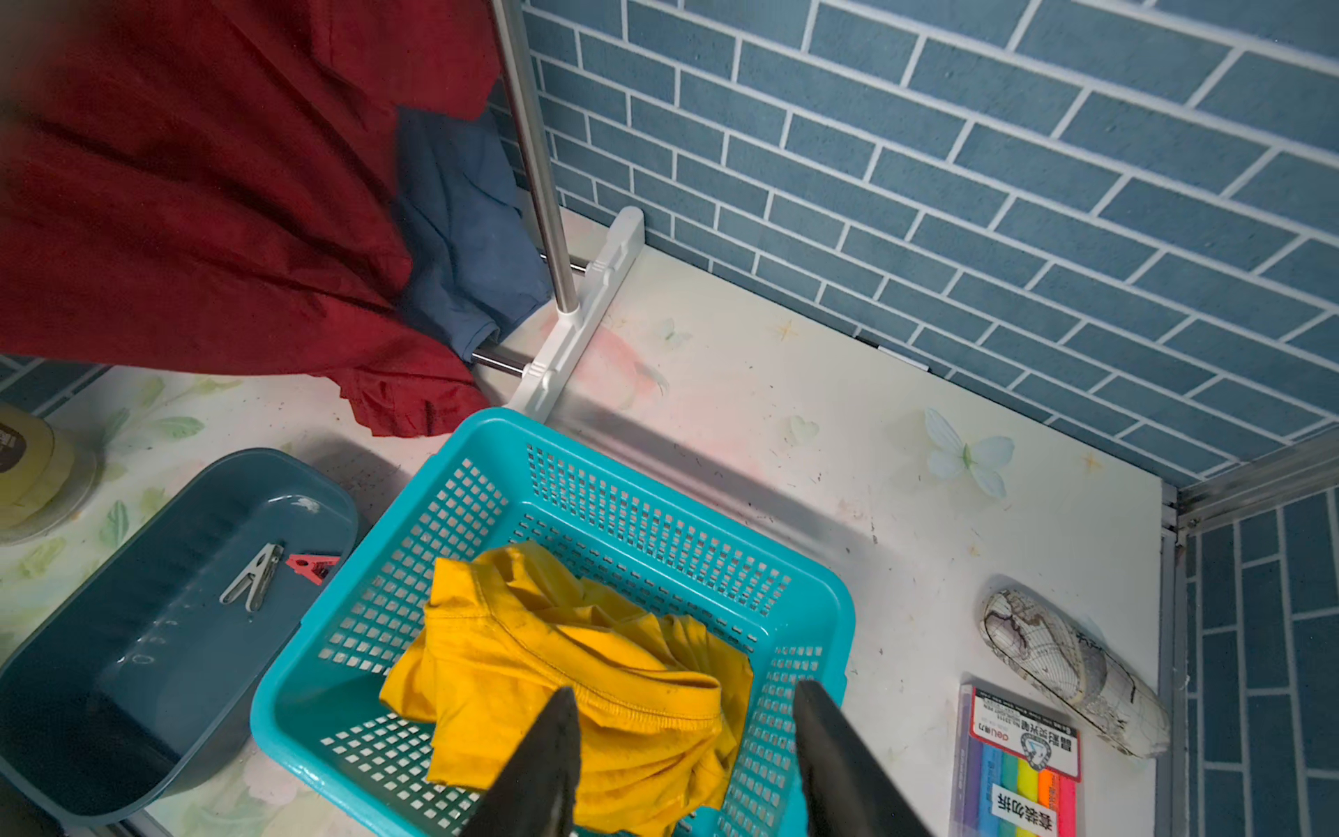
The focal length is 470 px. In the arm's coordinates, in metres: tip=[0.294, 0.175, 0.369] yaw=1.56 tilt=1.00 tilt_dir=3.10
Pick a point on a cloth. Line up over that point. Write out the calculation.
Cloth: at (527, 632)
Spot straight below the gripper: (657, 724)
Gap right in the picture ≈ -0.094 m
Gap up in the picture ≈ 0.051 m
Picture right, in the arm's axes = (cos(yaw), sin(yaw)) = (cos(1.56), sin(1.56)) = (0.011, 1.000)
Picture up, in the arm's axes = (-sin(yaw), cos(yaw)) = (-1.000, 0.011)
Move = gap right × picture right + gap up × picture up = -0.094 × (0.011, 1.000) + 0.051 × (-1.000, 0.011) = (-0.052, -0.093) m
Target = tip + move = (0.294, 0.175) + (-0.052, -0.093) = (0.242, 0.082) m
Distance to move = √((-0.052)² + (-0.093)²) = 0.107 m
Lined up before moving (within 0.02 m)? 0.107 ≥ 0.02, so no
